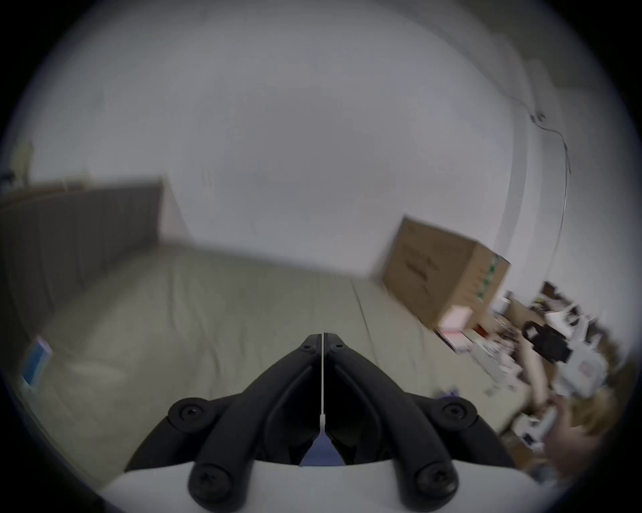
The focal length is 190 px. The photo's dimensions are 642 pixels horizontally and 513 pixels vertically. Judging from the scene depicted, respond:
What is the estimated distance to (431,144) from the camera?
1.058 m

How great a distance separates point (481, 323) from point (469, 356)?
46.9cm

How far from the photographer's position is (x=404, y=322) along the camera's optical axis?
0.820m

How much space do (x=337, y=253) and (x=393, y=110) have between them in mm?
1035

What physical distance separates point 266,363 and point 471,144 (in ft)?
6.557

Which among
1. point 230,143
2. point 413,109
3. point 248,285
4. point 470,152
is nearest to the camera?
point 248,285

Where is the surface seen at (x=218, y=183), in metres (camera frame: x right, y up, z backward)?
(-0.567, 0.407, -0.898)

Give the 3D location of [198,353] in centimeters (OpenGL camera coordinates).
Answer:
(-29.6, -23.2, -35.9)

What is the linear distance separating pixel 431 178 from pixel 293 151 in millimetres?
971

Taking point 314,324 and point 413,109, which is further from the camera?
point 413,109

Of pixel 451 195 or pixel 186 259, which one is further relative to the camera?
pixel 451 195

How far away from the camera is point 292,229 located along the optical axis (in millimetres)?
1081

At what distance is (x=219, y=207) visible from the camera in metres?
0.943

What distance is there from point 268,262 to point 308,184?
0.489 m

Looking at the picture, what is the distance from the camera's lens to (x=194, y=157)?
81.0 cm

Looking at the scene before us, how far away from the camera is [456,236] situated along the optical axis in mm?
788

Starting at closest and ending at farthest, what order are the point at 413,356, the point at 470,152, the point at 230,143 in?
1. the point at 413,356
2. the point at 230,143
3. the point at 470,152

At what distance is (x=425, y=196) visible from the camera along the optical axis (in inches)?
46.69

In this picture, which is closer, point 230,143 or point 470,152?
point 230,143

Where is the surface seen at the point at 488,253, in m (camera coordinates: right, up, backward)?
(0.826, 0.017, -0.704)

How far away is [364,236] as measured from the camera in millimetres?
1196

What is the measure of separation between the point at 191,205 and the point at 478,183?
2.209 meters

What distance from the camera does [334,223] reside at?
1122mm
